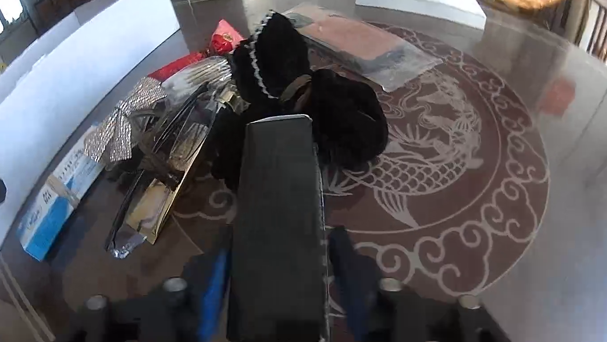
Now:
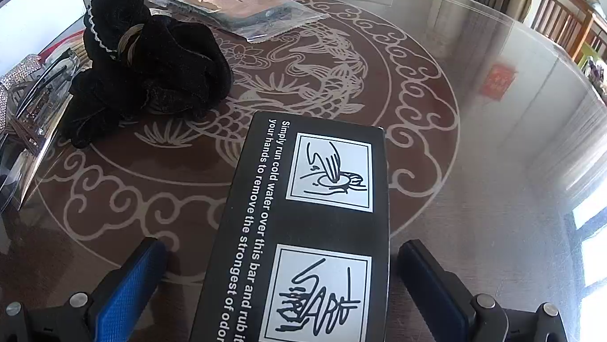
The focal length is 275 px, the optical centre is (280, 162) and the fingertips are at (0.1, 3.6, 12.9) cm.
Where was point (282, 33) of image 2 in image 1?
[409, 80]
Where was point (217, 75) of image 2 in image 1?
[380, 134]
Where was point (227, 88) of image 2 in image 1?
[384, 144]
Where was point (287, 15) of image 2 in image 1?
[405, 58]
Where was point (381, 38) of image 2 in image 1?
[485, 86]
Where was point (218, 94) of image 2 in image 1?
[376, 149]
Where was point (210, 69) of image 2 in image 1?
[376, 130]
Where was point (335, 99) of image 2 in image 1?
[462, 154]
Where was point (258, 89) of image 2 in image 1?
[399, 140]
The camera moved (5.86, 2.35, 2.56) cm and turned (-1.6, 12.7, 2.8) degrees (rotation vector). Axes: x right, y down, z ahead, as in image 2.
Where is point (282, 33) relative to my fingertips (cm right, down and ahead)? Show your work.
Same point in image 1: (409, 80)
Lens distortion: too large to triangulate
Depth by eye ≈ 22.5 cm
Right of the camera ≈ 0.2 cm
Down from the camera ≈ -11.4 cm
Offset = (right, down, depth) − fingertips = (0.2, -11.4, 22.5) − (0.1, 3.6, 12.9) = (0.1, -15.0, 9.6) cm
Between the fingers? no
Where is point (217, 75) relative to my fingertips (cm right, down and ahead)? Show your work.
Same point in image 1: (380, 134)
Lens distortion: too large to triangulate
Depth by eye ≈ 14.2 cm
Right of the camera ≈ -3.5 cm
Down from the camera ≈ -4.7 cm
Offset = (right, down, depth) − fingertips = (-3.5, -4.7, 14.2) − (0.1, 3.6, 12.9) = (-3.6, -8.3, 1.3) cm
Between the fingers? no
